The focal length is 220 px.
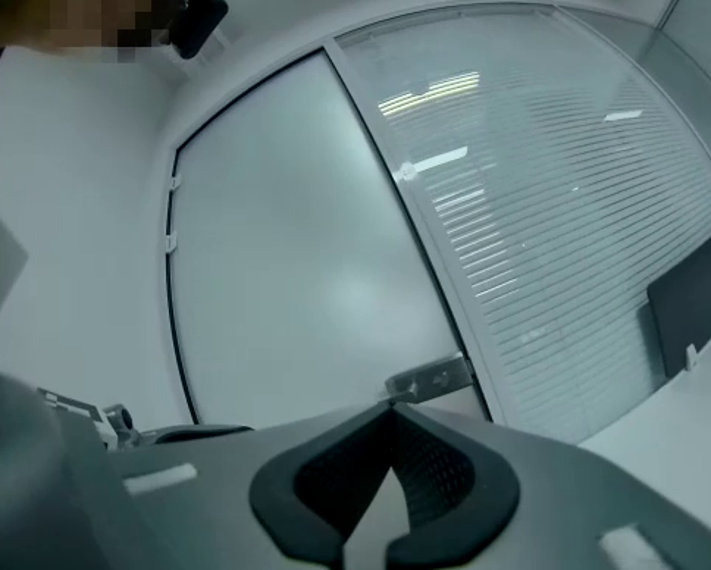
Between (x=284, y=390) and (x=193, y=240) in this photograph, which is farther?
(x=193, y=240)

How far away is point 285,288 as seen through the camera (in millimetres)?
552

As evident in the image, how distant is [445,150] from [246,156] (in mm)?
652

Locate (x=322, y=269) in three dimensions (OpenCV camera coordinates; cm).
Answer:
(-7.8, -3.7, 52.6)

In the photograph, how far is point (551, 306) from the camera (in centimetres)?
33.4

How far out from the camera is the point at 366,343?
46.4 cm

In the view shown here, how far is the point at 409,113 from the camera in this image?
0.509m

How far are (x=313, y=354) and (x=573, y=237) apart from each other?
0.638 m

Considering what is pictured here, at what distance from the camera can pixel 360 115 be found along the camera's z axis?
0.574 m

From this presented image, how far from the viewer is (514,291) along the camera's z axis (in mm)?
366

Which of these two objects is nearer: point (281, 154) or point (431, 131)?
point (431, 131)

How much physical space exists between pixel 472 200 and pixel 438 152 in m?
0.153

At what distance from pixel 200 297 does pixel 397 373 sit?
648mm

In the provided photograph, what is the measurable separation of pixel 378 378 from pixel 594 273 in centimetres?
52.0

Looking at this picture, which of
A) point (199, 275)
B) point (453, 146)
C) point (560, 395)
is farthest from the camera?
point (199, 275)

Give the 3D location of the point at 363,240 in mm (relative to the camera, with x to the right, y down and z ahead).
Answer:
(17, -103, 504)

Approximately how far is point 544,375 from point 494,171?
455 mm

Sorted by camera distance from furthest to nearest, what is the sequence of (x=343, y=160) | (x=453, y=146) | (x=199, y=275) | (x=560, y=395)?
1. (x=199, y=275)
2. (x=343, y=160)
3. (x=453, y=146)
4. (x=560, y=395)

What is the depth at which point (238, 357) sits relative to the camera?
22.67 inches

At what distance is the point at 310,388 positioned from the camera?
1.610 ft

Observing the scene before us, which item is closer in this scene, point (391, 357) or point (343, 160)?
point (391, 357)

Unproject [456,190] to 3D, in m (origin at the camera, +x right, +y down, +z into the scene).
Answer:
(0.215, -0.213, 0.437)

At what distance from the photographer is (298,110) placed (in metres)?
0.658
